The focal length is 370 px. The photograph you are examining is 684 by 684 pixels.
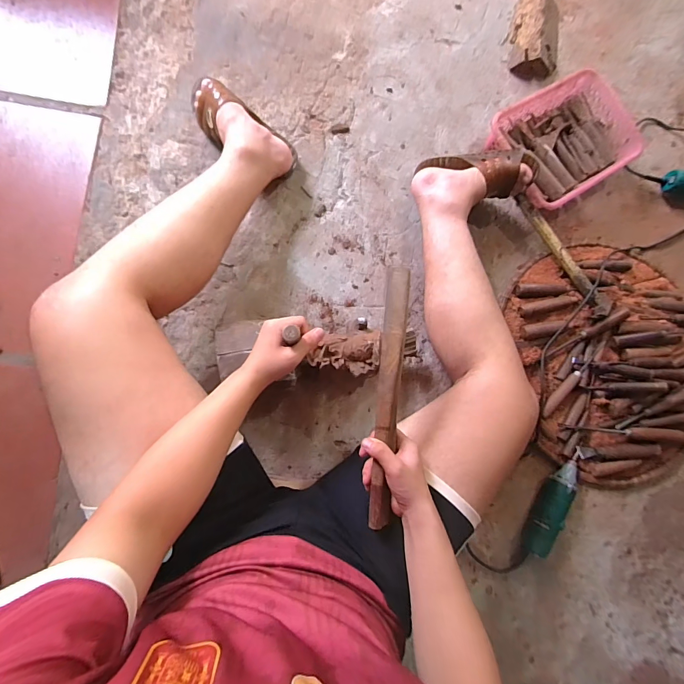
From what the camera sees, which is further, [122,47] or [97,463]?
[122,47]

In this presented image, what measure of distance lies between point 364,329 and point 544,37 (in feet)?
2.548

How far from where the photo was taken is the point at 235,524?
48.0 centimetres

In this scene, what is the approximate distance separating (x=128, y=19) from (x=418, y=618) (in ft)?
3.870

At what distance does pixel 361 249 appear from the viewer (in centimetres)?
76.0

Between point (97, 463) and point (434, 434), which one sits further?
point (434, 434)

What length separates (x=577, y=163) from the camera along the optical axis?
77.9 cm

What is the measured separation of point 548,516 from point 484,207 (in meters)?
0.625

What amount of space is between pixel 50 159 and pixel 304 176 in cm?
48.5

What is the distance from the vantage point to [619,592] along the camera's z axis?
2.329ft

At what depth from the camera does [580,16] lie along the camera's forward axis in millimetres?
873

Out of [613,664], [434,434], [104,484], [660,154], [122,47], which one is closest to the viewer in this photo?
[104,484]

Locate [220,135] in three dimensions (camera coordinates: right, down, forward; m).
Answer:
(-0.223, -0.377, 0.682)

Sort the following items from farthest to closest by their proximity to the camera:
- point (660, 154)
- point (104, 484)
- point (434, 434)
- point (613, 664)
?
1. point (660, 154)
2. point (613, 664)
3. point (434, 434)
4. point (104, 484)

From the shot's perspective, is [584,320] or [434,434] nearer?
[434,434]

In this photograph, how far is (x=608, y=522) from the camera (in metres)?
0.735

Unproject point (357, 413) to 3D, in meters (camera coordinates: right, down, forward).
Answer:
(0.030, 0.136, 0.713)

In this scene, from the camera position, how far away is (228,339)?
600mm

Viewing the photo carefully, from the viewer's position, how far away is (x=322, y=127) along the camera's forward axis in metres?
0.788

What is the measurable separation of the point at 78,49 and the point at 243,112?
1.327 feet

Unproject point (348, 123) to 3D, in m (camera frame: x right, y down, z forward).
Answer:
(0.013, -0.463, 0.793)

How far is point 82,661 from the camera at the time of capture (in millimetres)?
244

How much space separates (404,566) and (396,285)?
36.8 cm
